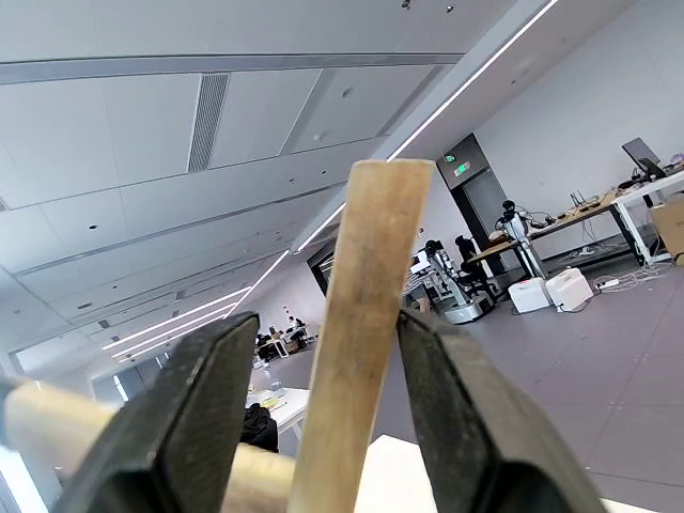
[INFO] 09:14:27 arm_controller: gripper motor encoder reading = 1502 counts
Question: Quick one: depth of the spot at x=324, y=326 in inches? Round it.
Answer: I'd say 4 inches.

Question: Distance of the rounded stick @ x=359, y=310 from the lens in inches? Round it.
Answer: About 4 inches.

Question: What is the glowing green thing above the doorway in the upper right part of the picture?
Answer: It is a lit green exit sign.

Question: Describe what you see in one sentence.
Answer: A dark two-fingered gripper holds a wooden stick upright in a tilted view of a large room with robot equipment and tables.

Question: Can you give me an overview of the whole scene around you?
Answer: The view is tilted inside a large indoor workspace with a white ceiling, long strip lights and a grey floor. Robotic equipment, tables with cables and white boxes on the floor are in the background. Up close, two dark gripper fingers are on either side of a piece of wood, with another blurry wooden piece at the left.

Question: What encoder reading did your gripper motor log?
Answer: The gripper motor encoder reading was 1502 counts.

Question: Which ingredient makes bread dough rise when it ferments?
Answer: Yeast

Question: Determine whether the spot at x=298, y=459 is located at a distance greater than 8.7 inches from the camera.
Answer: No

